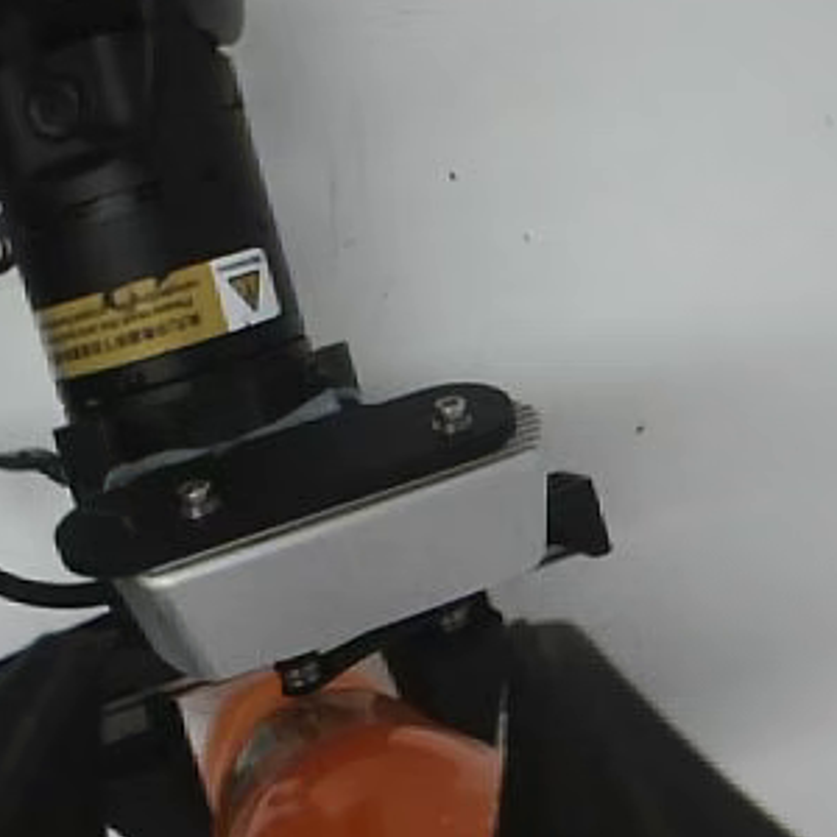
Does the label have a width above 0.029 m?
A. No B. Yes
A.
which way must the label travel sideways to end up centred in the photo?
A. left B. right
B.
